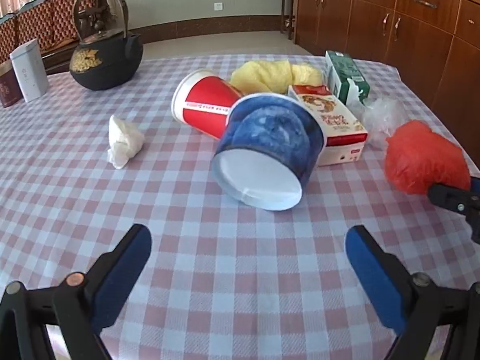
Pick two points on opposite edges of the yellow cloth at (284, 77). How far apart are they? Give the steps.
Actual span ≈ 11.3 cm
Opposite edges: (230, 78), (322, 77)
Span in the image = √((322 - 230)² + (78 - 77)²) = 92 px
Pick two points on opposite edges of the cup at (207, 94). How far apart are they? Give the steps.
Actual span ≈ 5.9 cm
Opposite edges: (192, 126), (217, 75)
Span in the image = √((217 - 192)² + (126 - 75)²) = 57 px
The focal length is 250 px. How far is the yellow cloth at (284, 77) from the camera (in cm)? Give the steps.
Distance from the camera = focal length · actual span / span in the image = 250 · 11.3 / 92 = 30.7 cm
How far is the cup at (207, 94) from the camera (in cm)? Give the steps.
Distance from the camera = focal length · actual span / span in the image = 250 · 5.9 / 57 = 25.9 cm
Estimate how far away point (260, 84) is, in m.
0.293
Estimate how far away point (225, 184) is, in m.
0.191
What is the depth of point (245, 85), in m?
0.294
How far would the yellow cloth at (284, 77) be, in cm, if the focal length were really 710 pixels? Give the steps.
Distance from the camera = focal length · actual span / span in the image = 710 · 11.3 / 92 = 87.2 cm
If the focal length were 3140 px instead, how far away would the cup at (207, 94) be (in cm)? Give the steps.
Distance from the camera = focal length · actual span / span in the image = 3140 · 5.9 / 57 = 325.0 cm
